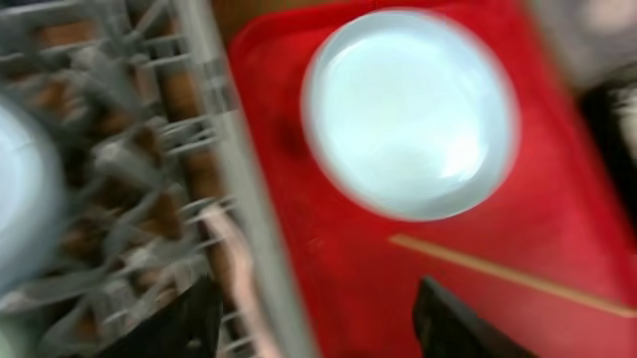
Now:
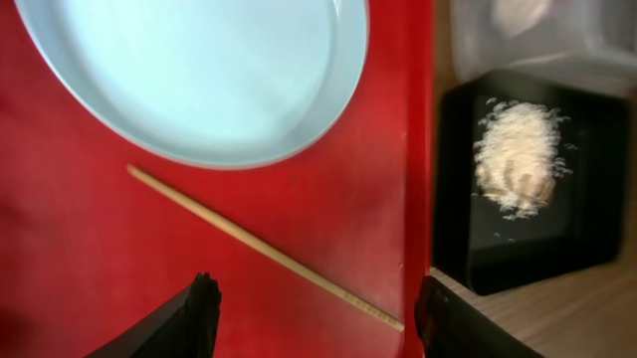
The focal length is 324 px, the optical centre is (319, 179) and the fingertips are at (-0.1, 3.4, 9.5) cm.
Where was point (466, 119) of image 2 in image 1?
[606, 116]
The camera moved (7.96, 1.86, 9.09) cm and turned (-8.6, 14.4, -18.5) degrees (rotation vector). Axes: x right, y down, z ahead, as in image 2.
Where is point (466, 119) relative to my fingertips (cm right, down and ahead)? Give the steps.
In image 1: (606, 116)
Lens distortion: small, but the parallax is too slight for a reliable depth
Depth by eye ≈ 25.6 cm
Right of the camera = (x - centre x) * depth / focal length = (466 - 319) * 25.6 / 324 = 11.6 cm
Down from the camera = (y - centre y) * depth / focal length = (119 - 179) * 25.6 / 324 = -4.7 cm
From the fingertips = (right, down, depth) - fingertips = (11.6, -4.7, 25.6) - (-0.1, 3.4, 9.5) = (11.7, -8.1, 16.1) cm
Is that point where the fingertips would close? no
